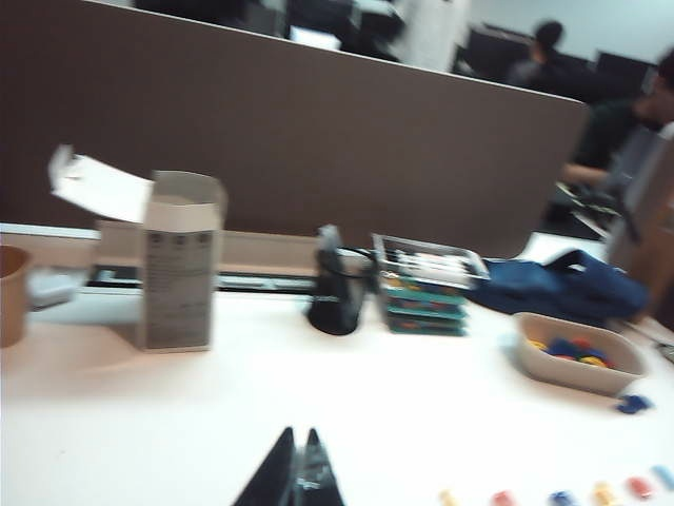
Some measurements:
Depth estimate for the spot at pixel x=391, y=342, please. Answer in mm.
About 681 millimeters from the camera.

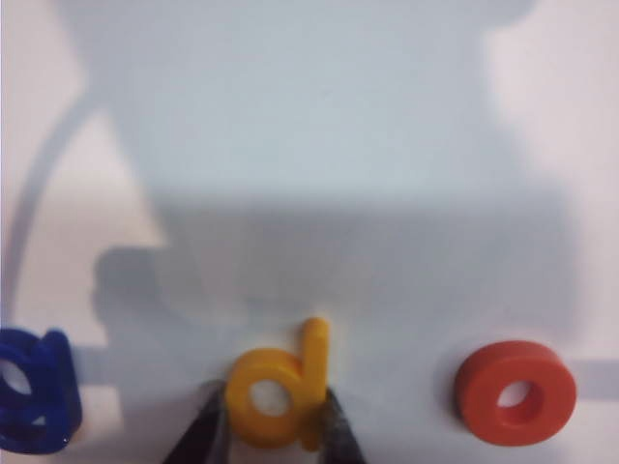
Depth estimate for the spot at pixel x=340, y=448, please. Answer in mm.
About 79 millimeters from the camera.

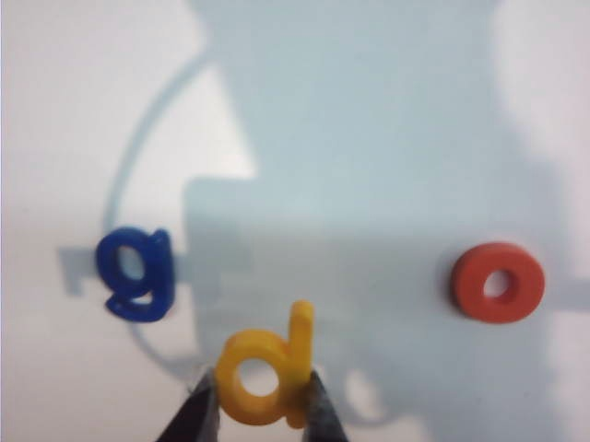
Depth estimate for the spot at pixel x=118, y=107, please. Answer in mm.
About 120 millimeters from the camera.

